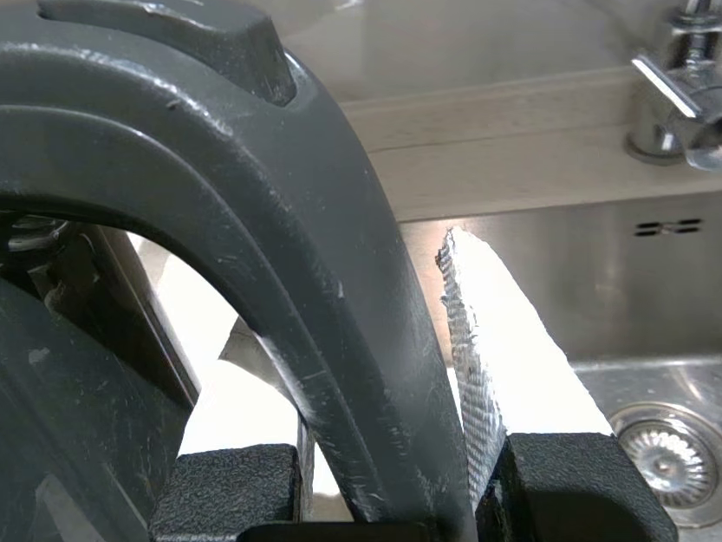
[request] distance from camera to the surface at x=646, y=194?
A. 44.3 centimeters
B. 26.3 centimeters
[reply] A
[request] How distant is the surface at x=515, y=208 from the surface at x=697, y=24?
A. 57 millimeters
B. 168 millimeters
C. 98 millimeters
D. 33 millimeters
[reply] B
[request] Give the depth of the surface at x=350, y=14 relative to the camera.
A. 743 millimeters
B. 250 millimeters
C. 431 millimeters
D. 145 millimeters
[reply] C
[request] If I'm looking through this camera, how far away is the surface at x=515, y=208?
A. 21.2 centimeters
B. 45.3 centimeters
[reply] B
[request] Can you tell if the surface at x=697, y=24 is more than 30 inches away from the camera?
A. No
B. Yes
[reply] A
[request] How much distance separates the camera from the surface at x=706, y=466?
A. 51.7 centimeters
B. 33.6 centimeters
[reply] A
